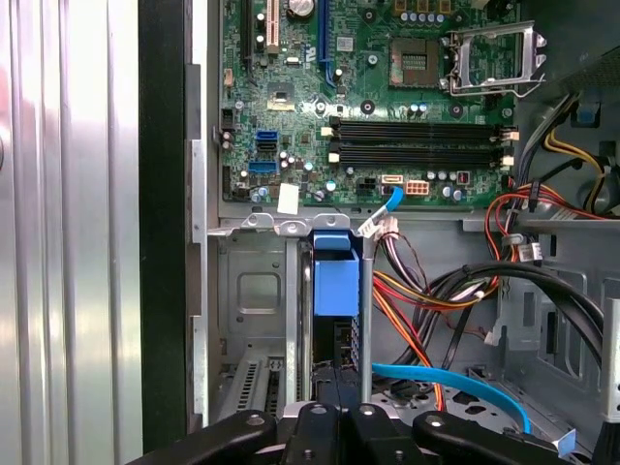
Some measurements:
Comparing the motherboard at (387, 97) with the point at (152, 172), the nearer to the camera is the point at (152, 172).
The segment joining the motherboard at (387, 97) and the disk at (334, 281) has a length of 198 millimetres.
The camera is separated from the disk at (334, 281) by 180 millimetres.
In this photo, of the point at (253, 215) and the point at (446, 344), the one closer to the camera is the point at (253, 215).
The distance from the camera to the point at (311, 113) is 313 millimetres.
In this image, the depth of the point at (67, 445) is roughly 336 millimetres.
